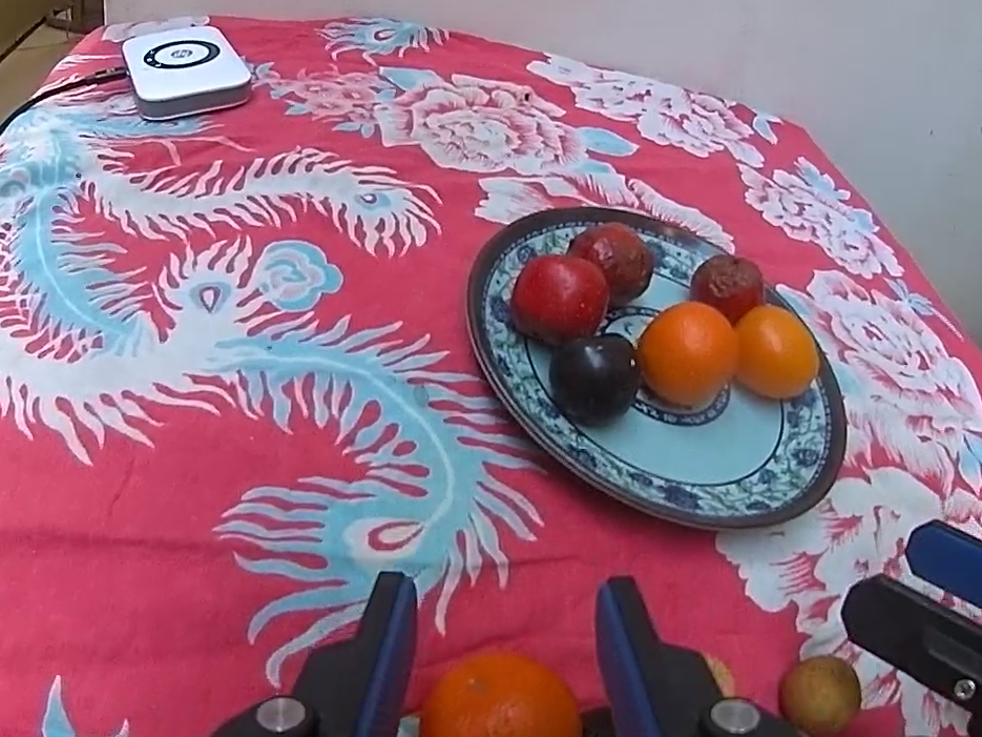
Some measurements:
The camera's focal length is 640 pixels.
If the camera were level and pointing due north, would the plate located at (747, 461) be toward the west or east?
east
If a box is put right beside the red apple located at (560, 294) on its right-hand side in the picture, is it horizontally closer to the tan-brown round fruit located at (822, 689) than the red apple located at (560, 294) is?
yes
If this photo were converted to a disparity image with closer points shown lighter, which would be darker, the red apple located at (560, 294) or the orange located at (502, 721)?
the red apple
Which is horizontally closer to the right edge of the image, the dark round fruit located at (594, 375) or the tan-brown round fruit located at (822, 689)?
the tan-brown round fruit
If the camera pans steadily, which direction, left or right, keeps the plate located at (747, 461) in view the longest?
right
